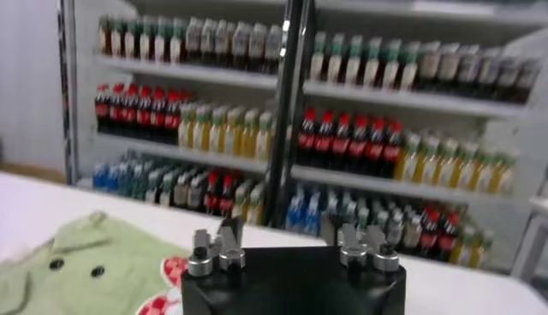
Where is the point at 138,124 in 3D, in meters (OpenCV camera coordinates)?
(-0.646, -0.169, 1.315)

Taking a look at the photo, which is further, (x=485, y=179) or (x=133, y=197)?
(x=133, y=197)

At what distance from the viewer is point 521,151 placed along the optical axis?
3.651ft

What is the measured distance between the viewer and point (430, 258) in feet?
3.932

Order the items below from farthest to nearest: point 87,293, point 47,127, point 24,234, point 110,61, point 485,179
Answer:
point 47,127
point 110,61
point 485,179
point 24,234
point 87,293

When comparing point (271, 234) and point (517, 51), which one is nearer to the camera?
point (271, 234)

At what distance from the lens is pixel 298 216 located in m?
1.251

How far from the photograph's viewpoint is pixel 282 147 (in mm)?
1123

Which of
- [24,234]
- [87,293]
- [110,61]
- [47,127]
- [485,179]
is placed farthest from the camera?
[47,127]

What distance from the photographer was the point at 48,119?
6.992 feet

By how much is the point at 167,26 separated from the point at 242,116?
0.510 m

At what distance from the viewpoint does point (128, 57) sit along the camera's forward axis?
1.299m

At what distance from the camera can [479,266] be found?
116.0 centimetres

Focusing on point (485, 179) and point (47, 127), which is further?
point (47, 127)

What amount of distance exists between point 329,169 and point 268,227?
1.179 ft

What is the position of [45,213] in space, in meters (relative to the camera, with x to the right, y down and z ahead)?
(-0.386, 0.088, 0.469)

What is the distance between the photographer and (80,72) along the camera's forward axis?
2.017m

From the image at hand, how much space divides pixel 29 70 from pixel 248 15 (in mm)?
1802

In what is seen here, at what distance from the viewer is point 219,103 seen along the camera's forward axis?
154.6 centimetres

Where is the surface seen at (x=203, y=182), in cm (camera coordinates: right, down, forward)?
(-35.2, 10.4, 135.5)

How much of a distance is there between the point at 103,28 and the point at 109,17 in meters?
0.057

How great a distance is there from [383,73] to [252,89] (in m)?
0.664

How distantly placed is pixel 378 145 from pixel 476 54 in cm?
49.8
